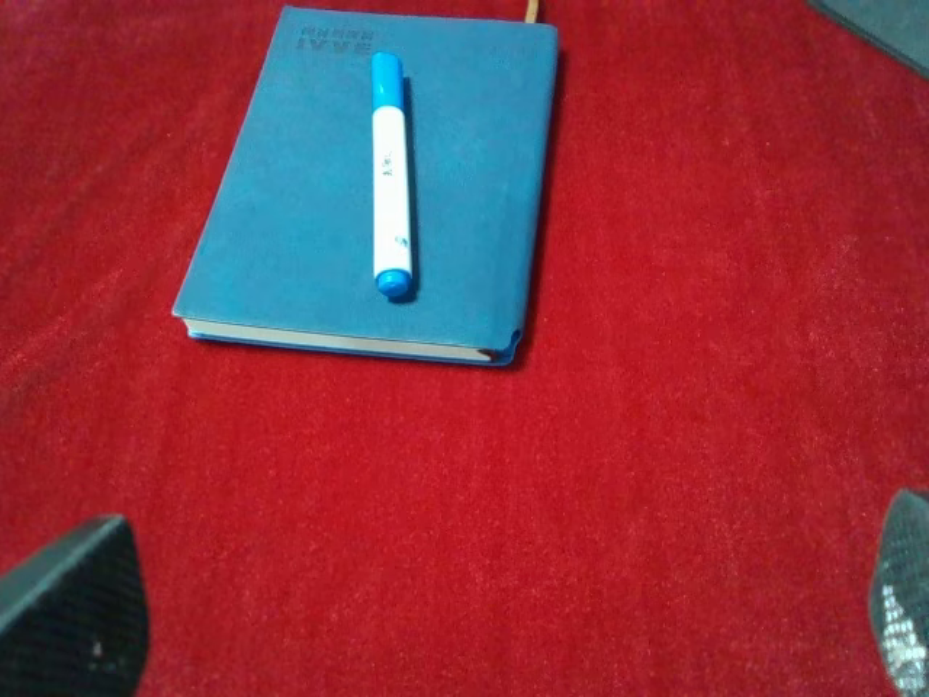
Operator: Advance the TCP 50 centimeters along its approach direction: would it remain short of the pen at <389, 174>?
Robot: no
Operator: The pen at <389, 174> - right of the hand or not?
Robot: no
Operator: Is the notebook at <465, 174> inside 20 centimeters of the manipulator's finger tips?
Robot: no
